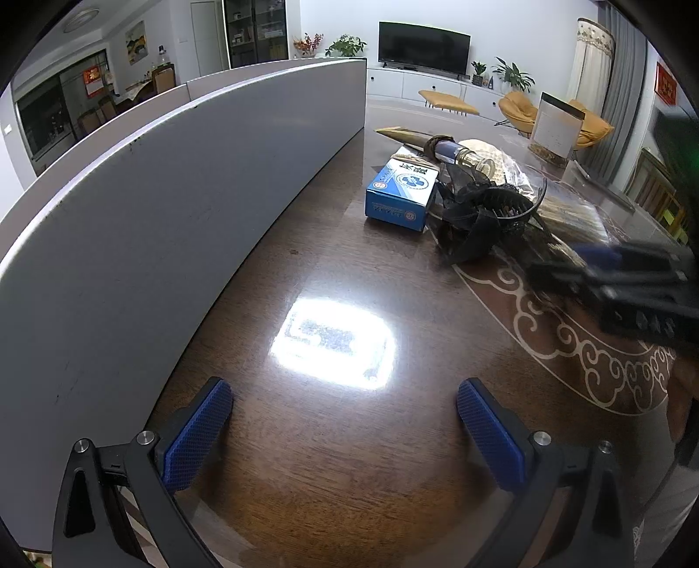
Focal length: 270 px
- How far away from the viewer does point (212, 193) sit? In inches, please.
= 4.3
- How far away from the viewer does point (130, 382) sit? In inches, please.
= 3.4
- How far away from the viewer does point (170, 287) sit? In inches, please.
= 4.0
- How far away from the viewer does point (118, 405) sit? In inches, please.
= 3.1
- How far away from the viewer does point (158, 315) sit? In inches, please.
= 3.9
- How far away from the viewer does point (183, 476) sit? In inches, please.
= 2.4
